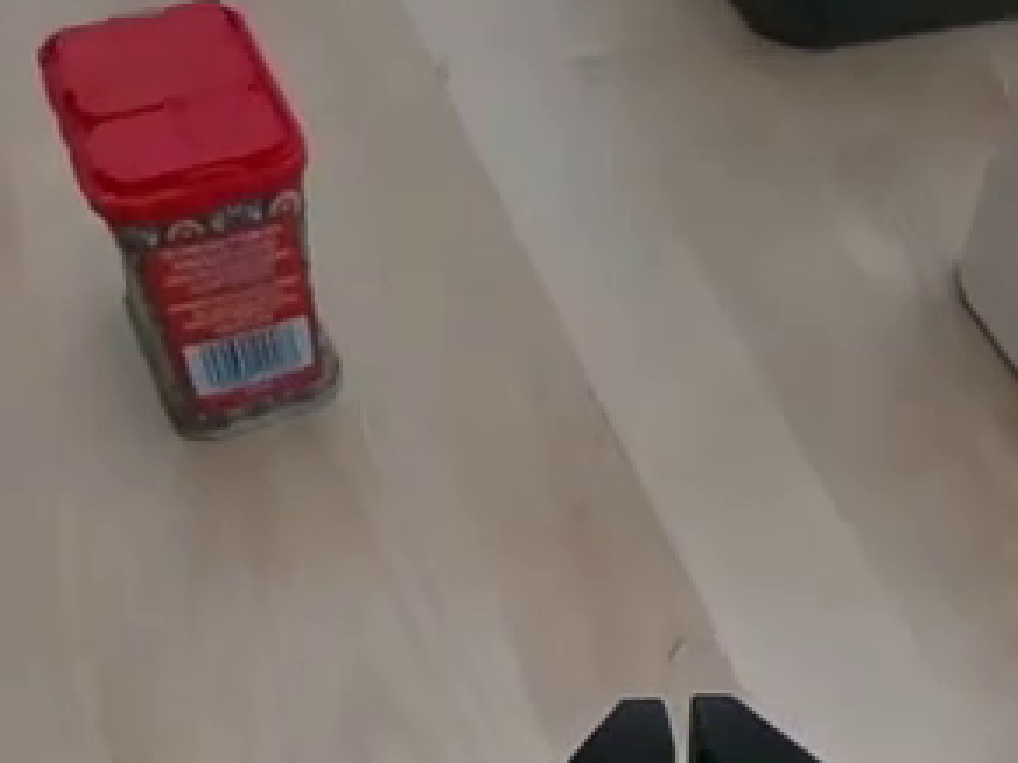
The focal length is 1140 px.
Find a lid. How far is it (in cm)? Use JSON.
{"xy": [180, 120], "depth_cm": 24.3}
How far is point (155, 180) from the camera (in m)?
0.23
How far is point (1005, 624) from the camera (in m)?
0.28
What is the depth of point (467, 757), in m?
0.26
